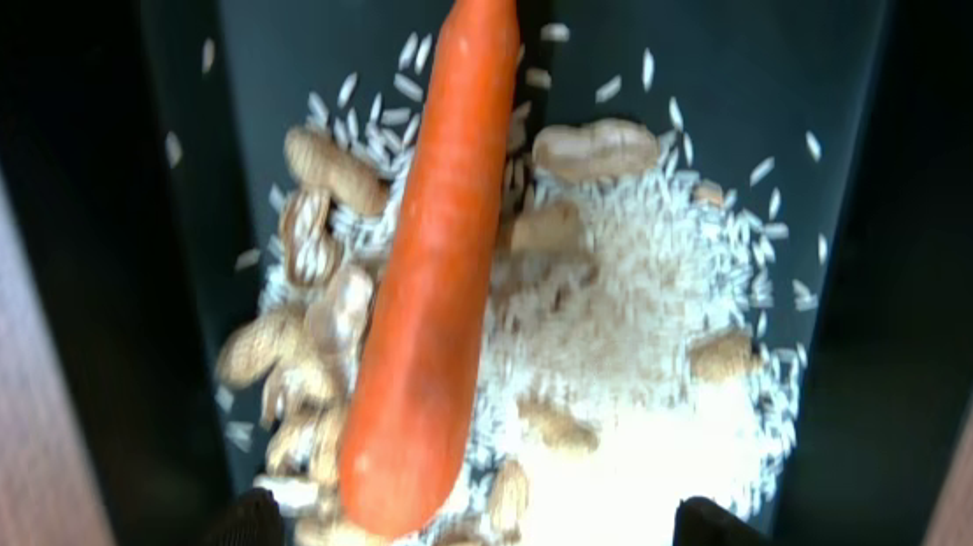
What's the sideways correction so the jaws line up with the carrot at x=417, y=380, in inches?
left by 0.5in
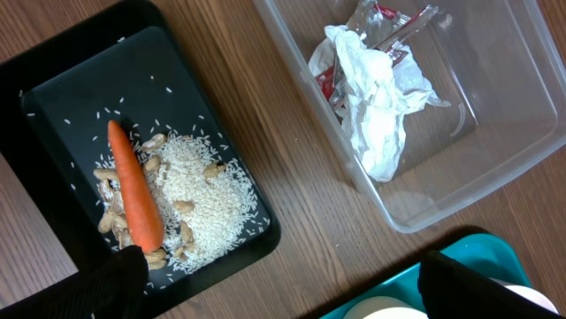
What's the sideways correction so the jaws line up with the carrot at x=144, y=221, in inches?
left by 5.4in
